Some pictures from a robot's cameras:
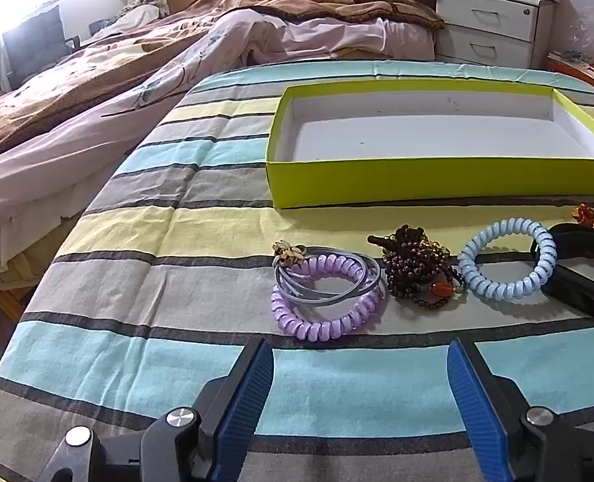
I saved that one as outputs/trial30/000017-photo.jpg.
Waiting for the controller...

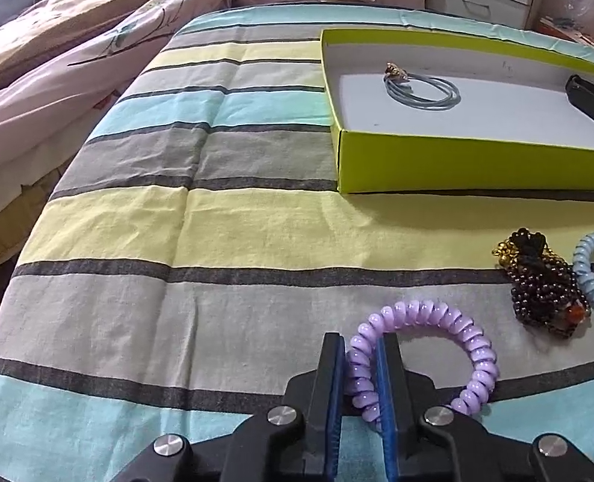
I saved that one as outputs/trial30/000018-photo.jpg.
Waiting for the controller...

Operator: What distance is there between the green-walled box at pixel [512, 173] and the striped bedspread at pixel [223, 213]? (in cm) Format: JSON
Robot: {"answer_cm": 14.3}
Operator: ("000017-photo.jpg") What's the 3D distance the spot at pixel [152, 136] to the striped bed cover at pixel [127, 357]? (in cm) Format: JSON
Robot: {"answer_cm": 26.7}
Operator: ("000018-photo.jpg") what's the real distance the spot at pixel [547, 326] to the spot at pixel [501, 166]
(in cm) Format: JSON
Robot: {"answer_cm": 8.1}
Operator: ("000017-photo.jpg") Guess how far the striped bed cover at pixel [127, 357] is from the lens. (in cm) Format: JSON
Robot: {"answer_cm": 17.3}
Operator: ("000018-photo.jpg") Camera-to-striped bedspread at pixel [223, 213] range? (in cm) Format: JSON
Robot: {"answer_cm": 16.9}
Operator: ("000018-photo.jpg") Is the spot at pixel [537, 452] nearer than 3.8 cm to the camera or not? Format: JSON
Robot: {"answer": false}
